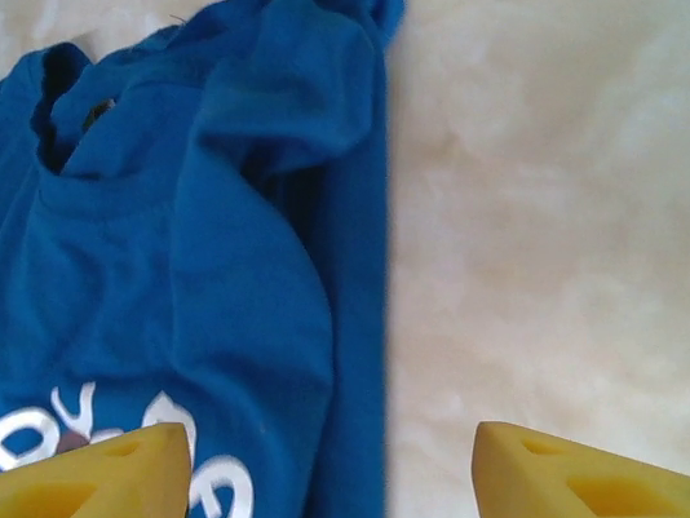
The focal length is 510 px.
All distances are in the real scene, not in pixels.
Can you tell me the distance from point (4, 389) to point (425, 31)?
0.218m

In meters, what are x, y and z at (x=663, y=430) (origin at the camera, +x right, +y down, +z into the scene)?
(0.088, 0.048, 0.143)

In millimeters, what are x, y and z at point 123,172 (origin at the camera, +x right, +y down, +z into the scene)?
(-85, -33, 192)

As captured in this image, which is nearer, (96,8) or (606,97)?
(606,97)

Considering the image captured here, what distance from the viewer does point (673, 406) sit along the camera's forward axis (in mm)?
142

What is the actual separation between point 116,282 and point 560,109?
0.567ft

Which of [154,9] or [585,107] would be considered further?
[154,9]

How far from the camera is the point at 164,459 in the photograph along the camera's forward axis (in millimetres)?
79

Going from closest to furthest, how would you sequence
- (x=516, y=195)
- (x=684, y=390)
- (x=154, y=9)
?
(x=684, y=390) → (x=516, y=195) → (x=154, y=9)

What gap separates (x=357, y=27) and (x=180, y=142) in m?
0.075

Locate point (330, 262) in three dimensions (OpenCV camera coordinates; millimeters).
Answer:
(-5, 1, 177)

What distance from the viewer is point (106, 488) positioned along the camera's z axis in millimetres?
66

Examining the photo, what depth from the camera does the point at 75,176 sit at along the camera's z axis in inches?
7.71

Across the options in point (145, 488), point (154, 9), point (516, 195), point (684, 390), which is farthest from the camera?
point (154, 9)

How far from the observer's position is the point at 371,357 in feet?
0.564

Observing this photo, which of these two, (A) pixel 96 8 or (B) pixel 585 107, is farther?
(A) pixel 96 8

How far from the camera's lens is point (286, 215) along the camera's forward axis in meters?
0.185

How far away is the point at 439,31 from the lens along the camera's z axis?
0.179 metres

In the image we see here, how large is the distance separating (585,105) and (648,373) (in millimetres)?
82

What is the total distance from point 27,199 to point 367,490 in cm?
19.2

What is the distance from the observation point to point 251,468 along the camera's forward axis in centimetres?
16.5

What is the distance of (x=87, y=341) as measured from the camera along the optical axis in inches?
8.07
